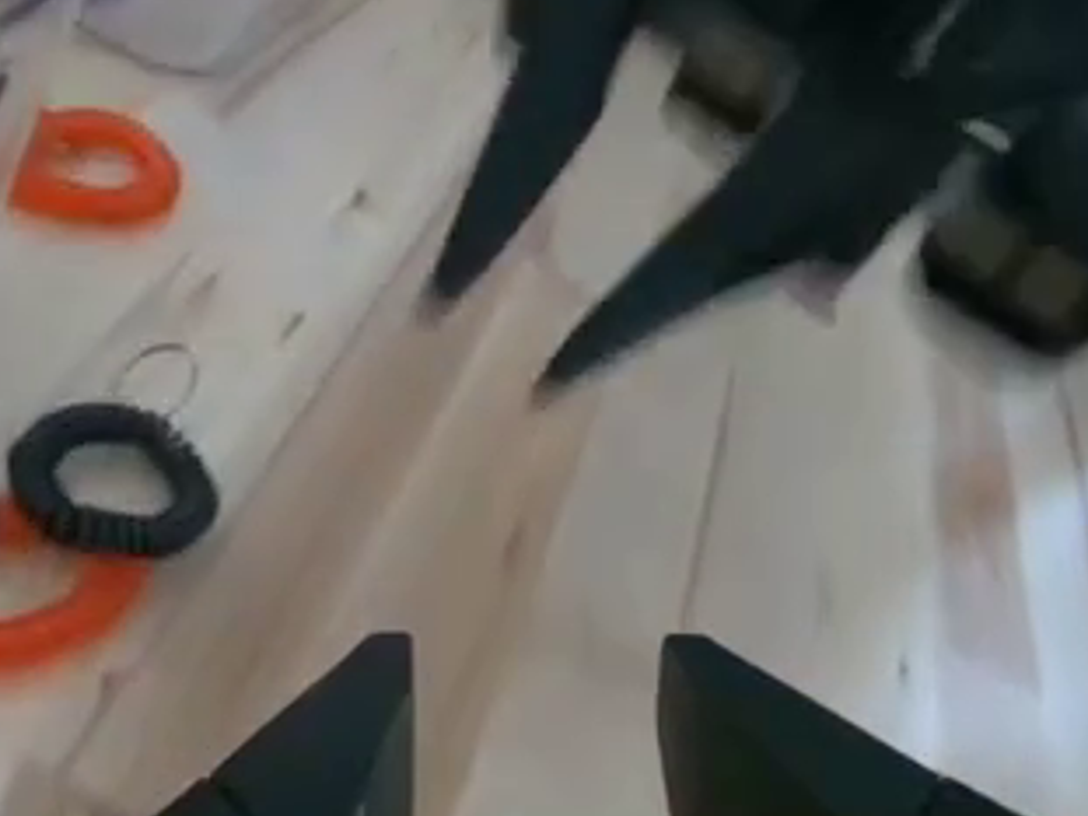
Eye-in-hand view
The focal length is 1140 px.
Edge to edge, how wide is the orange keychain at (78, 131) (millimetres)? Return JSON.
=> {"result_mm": 47}
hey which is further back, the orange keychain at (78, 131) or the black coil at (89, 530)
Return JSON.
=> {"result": "orange keychain"}
